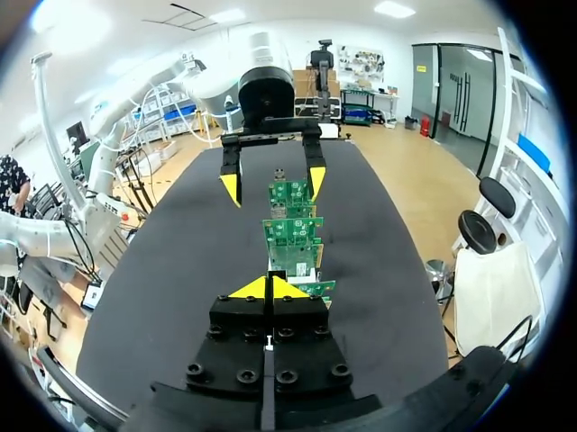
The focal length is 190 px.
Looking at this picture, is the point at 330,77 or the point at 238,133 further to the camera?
the point at 330,77

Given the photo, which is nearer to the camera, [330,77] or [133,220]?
[133,220]

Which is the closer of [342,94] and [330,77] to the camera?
[330,77]

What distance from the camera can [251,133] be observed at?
24.3 centimetres

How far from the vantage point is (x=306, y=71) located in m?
2.60

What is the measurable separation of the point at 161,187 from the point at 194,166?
1.95 metres

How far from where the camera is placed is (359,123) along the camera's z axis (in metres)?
3.33

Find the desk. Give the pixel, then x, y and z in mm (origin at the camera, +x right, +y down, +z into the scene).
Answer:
(172, 270), at (-209, 122, 330)

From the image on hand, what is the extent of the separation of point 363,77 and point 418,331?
448.5cm

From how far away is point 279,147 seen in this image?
28.65 inches

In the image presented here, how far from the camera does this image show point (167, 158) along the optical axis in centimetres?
300.0

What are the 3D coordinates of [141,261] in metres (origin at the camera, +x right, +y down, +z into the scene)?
(-0.315, 0.120, 0.349)

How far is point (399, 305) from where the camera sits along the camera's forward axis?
230 mm

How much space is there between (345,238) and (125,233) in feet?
4.34

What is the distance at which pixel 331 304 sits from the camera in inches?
10.19

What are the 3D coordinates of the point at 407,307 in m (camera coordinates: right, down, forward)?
(0.211, 0.158, 0.224)

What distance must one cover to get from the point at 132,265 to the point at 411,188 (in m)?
2.29

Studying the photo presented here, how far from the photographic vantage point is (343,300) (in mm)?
261
